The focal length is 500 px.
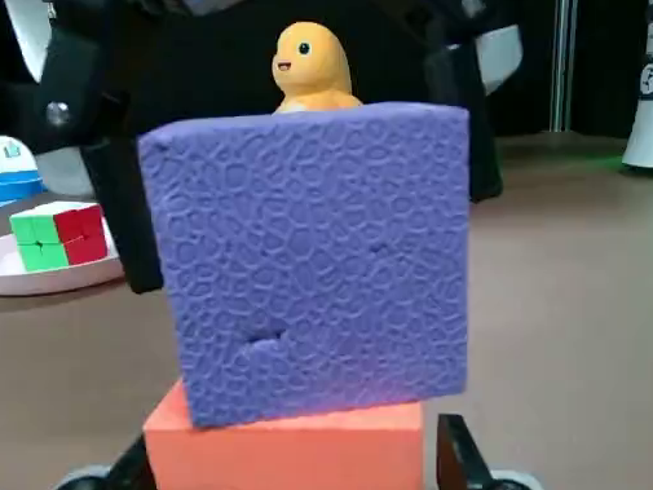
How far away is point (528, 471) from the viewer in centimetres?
16.7

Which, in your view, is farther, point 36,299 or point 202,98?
point 202,98

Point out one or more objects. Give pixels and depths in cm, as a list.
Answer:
- purple foam block [310, 257]: 9.3 cm
- orange foam block [292, 475]: 10.4 cm

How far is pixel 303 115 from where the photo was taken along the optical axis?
0.092 meters

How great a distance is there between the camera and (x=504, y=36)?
148 millimetres

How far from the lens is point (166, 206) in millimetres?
87

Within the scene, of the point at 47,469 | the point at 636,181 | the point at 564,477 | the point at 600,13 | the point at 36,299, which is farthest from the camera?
the point at 600,13

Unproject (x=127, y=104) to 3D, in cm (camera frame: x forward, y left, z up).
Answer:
(15.5, 6.0, 4.3)

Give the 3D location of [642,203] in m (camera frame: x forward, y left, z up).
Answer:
(0.513, -0.330, 0.043)

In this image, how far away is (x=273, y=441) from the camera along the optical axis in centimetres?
10.1

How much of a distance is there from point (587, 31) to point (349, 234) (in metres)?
1.328

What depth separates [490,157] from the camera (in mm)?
156

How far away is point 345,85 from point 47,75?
0.702 meters

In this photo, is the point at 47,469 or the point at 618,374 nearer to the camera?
the point at 47,469

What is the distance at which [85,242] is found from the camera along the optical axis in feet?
1.401

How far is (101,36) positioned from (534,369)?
0.703ft

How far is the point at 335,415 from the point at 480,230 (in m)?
0.388

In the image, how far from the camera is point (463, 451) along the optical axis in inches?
4.54
